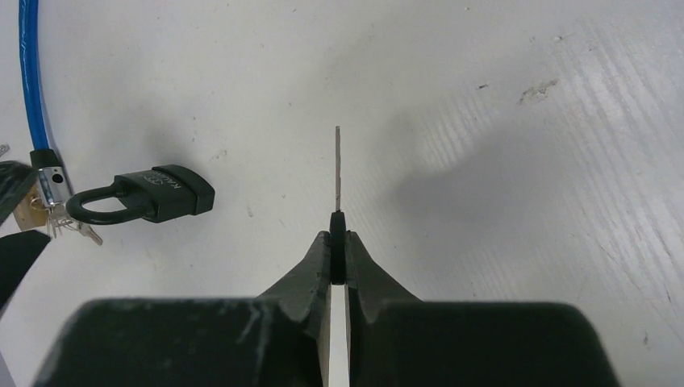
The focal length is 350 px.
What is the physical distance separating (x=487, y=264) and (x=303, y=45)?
16.5cm

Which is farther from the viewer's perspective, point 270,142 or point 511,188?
point 270,142

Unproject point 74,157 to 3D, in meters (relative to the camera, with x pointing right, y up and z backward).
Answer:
(-0.281, 0.041, -0.362)

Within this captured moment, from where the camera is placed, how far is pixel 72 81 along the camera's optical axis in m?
0.33

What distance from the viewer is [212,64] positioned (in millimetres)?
246

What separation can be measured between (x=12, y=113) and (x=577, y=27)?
0.55 m

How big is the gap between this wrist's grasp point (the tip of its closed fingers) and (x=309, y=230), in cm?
9.0

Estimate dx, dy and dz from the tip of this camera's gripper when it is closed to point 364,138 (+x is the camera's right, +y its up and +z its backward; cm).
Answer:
(1.4, 5.2, -5.5)

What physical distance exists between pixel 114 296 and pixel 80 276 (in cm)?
7.1

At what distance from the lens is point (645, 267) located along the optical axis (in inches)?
6.04

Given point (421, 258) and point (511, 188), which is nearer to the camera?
point (511, 188)

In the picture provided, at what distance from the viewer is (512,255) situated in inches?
7.05

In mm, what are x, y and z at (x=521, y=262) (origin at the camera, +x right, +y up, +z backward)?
(92, -34, -178)

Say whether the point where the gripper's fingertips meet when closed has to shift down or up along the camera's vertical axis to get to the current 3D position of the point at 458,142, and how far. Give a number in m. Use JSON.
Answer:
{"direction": "up", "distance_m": 0.046}

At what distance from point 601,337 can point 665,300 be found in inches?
1.26

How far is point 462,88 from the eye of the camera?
0.17m

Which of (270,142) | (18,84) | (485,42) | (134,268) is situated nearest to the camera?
(485,42)

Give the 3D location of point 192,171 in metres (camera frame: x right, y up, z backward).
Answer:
(-0.121, 0.020, -0.279)

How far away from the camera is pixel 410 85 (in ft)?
0.61

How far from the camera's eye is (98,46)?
304 millimetres

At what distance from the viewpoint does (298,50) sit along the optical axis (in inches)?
8.32

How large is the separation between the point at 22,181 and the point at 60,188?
0.818 feet

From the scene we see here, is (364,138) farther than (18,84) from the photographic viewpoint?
No

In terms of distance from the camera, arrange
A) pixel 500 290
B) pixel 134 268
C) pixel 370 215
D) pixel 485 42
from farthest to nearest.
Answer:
pixel 134 268, pixel 370 215, pixel 500 290, pixel 485 42

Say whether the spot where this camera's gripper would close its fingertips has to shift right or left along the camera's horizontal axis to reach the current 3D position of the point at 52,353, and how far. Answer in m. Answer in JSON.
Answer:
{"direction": "left", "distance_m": 0.025}

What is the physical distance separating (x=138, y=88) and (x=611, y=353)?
14.42 inches

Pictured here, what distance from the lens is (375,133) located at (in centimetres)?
20.0
